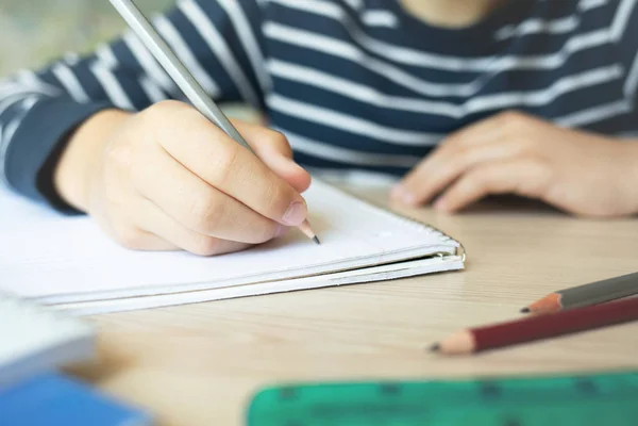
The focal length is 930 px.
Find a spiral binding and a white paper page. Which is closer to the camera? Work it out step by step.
Spiral binding: at (404, 220), depth ≈ 40.4 cm
White paper page: at (271, 288), depth ≈ 34.5 cm
Comparison: 34.5 < 40.4
Closer: white paper page
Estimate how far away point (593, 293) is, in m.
0.327
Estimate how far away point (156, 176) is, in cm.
36.4
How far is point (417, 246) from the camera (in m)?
0.364
